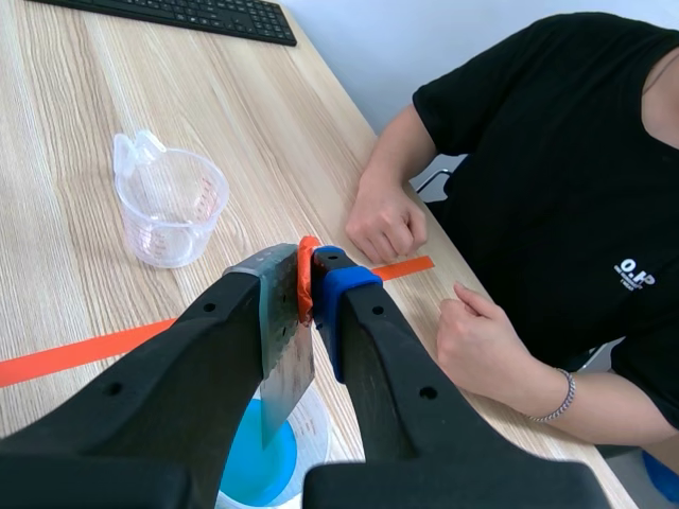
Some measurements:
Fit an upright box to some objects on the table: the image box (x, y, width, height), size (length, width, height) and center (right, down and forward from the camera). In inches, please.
- clear plastic measuring cup: [114, 130, 115, 138], [4.3, 3.6, 3.4], [-6.5, -1.8, 15.8] in

